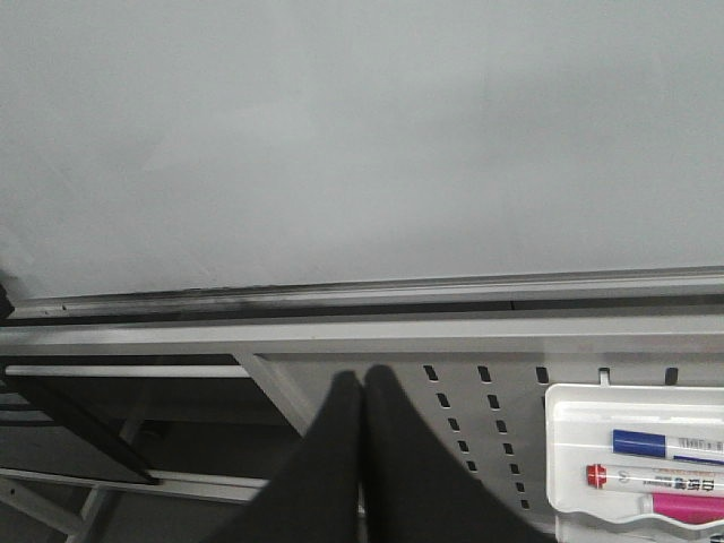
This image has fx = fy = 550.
Q1. From this vantage point, how far off is the surface at (172, 318)?
A) 0.408 meters
B) 0.222 meters
A1. A

Q2. How far does the surface at (657, 294) lie from the point of view of this shot?
A) 0.982 meters
B) 0.532 meters
C) 0.289 meters
A2. C

Q3. From this vantage point, how far off is the surface at (300, 215)?
A) 0.300 meters
B) 0.151 meters
A3. A

Q4. Depth to the surface at (180, 260), please.
A) 1.383 meters
B) 2.731 meters
C) 0.700 meters
D) 0.355 meters
A4. D

Q5. Estimate depth: the surface at (641, 101).
A) 0.215 meters
B) 0.133 meters
A5. A

